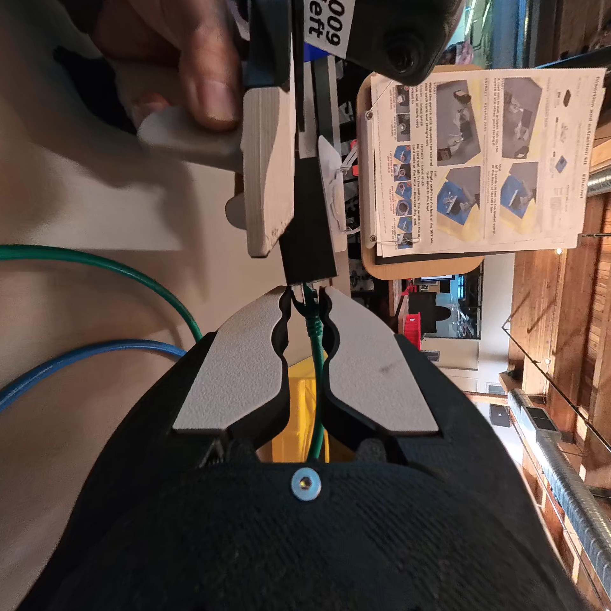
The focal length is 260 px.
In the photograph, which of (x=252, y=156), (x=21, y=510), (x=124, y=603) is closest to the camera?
(x=124, y=603)

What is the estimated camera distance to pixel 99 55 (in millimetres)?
154

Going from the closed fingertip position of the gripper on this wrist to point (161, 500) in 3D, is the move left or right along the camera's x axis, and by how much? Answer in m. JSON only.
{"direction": "left", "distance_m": 0.027}

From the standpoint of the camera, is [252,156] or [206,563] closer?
[206,563]

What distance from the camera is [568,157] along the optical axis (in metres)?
0.477

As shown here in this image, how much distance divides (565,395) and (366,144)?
6405 mm

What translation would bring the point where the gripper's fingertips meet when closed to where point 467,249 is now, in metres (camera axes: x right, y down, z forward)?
(0.302, -0.095, 0.332)

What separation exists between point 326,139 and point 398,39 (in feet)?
1.472

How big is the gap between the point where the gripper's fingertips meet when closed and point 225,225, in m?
0.154

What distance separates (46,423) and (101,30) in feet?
0.644

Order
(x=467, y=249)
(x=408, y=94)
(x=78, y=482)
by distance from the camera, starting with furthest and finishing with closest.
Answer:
(x=467, y=249) > (x=408, y=94) > (x=78, y=482)

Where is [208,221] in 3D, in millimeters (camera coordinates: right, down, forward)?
(-89, -77, 235)

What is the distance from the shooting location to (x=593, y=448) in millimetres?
3659

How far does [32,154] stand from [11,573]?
0.657 feet

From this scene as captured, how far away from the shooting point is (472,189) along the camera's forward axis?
1.495ft

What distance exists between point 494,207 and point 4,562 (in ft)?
2.178

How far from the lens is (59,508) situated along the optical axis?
136 mm

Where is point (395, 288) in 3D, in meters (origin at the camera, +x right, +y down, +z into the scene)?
(0.632, -0.117, 1.795)

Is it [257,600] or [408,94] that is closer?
[257,600]

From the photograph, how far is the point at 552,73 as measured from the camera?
0.438 m

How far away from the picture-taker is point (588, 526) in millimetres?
2946

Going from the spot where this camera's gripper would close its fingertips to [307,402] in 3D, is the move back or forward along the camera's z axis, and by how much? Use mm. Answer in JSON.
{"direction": "forward", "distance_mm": 166}

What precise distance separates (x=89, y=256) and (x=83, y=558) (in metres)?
0.147

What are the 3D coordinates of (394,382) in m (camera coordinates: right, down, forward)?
(0.026, 0.023, 0.076)

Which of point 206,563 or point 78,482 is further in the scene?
point 78,482

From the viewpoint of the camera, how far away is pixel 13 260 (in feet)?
0.398

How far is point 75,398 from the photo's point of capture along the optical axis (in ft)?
0.468
